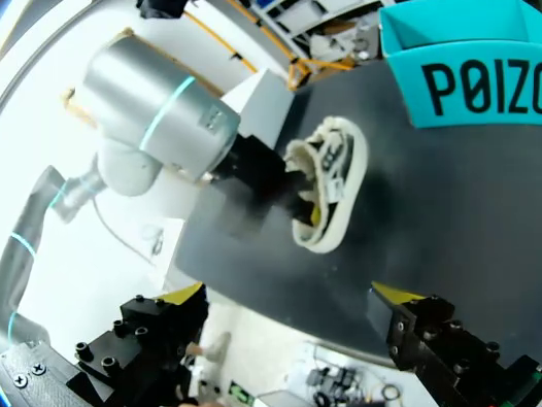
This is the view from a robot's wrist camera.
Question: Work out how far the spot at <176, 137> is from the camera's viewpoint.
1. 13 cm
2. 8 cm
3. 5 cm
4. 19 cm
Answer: 4. 19 cm

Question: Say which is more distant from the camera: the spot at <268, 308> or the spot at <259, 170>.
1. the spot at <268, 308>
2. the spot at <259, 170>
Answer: 1. the spot at <268, 308>

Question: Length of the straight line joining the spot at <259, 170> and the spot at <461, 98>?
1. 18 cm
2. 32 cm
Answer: 2. 32 cm

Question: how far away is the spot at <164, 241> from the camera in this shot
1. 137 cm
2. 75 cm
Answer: 1. 137 cm

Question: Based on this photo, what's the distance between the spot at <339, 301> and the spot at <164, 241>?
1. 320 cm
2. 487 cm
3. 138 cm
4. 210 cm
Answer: 3. 138 cm

